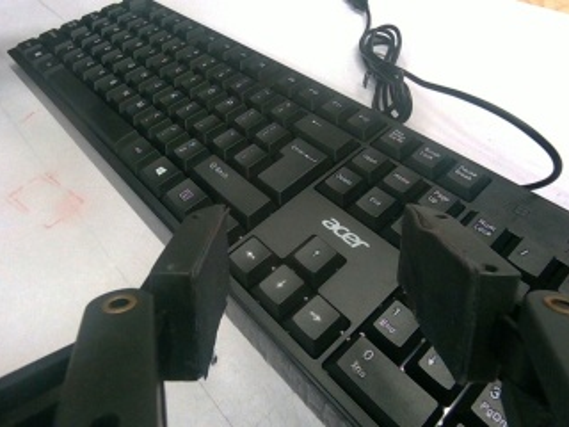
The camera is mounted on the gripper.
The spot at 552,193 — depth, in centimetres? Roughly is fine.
20 centimetres.
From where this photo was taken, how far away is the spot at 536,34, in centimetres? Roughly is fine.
31 centimetres.
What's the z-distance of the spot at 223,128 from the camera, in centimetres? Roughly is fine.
21 centimetres.
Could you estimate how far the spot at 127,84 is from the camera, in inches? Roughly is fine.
10 inches.
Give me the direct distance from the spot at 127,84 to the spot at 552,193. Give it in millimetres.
262 millimetres.
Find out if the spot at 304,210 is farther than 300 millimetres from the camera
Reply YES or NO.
NO.
